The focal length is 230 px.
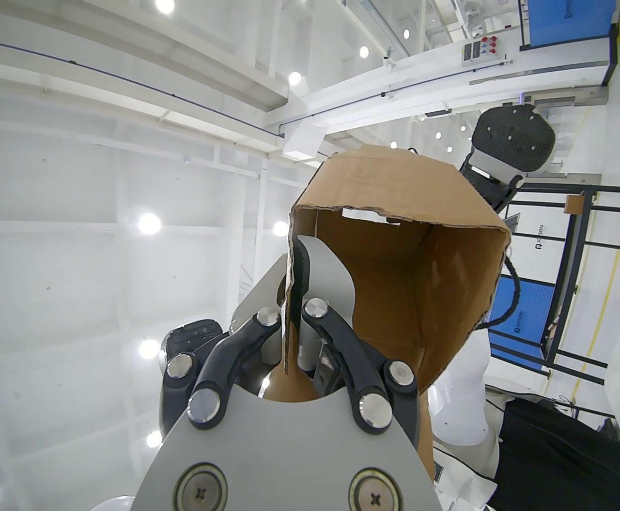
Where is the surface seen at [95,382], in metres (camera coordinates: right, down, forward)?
(-3.723, 2.428, 4.116)

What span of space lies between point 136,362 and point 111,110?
14.936 feet

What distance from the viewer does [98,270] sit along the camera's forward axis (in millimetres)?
3868

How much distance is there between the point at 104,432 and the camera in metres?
4.336

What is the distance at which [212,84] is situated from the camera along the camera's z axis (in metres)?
4.223

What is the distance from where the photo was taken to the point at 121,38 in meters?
3.075

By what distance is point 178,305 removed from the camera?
4846mm

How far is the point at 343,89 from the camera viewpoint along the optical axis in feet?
13.207

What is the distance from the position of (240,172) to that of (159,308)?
3.243 meters

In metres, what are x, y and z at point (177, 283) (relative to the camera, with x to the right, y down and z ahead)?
(-2.469, 0.690, 4.740)

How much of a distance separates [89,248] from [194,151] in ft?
8.104

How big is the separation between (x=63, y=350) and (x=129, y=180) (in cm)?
305.7

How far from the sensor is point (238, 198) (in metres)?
5.098

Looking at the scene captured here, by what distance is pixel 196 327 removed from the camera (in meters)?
0.624

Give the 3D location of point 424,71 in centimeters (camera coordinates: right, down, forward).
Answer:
(188.0, -266.2, 324.4)

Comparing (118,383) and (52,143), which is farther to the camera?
(118,383)

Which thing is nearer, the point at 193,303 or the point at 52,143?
the point at 52,143

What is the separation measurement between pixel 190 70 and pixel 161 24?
0.837m

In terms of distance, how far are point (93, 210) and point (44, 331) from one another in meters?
2.093

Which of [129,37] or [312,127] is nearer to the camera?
[129,37]

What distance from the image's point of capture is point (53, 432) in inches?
147.29
